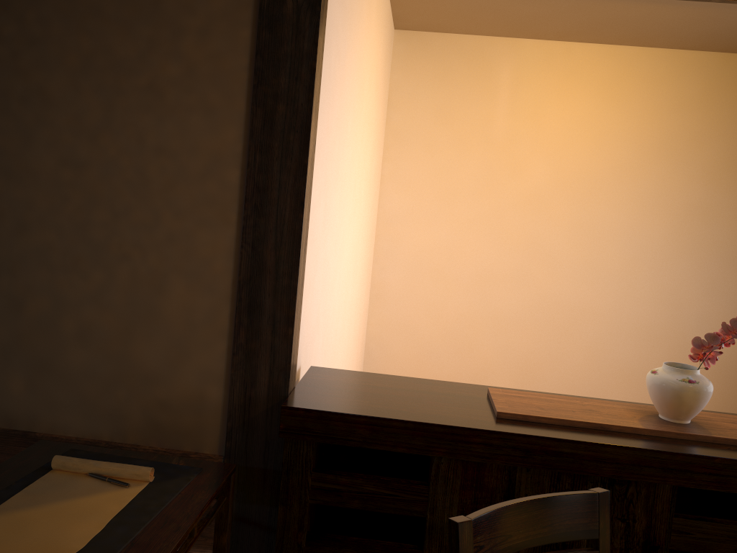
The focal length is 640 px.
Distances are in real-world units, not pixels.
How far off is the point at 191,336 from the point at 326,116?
0.93 meters

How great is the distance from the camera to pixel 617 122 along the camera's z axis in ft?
17.1

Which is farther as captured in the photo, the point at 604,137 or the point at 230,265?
the point at 604,137

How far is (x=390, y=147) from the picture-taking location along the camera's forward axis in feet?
17.6

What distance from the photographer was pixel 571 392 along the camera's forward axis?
5378mm

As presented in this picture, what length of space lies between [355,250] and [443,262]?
170 cm

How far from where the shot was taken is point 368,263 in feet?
16.5

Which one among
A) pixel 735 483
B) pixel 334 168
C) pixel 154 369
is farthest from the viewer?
pixel 334 168

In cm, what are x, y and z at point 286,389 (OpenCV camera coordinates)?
(-25, 40, 193)

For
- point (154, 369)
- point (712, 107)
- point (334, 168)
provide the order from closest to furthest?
1. point (154, 369)
2. point (334, 168)
3. point (712, 107)

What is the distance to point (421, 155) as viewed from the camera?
5.35 meters

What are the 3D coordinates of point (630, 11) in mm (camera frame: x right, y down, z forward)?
(1789, -1683, 4351)

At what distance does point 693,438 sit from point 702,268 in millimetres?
3841

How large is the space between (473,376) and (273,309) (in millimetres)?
3814

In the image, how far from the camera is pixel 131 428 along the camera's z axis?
6.54ft

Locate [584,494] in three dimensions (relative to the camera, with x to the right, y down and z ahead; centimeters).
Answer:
(49, 54, 145)

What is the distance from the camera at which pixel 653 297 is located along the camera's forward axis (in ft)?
17.3

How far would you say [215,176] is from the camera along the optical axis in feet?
6.29

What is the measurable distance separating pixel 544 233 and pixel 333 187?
121 inches

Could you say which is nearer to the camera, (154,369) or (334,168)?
(154,369)

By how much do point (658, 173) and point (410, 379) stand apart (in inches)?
152

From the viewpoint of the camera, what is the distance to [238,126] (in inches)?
74.8
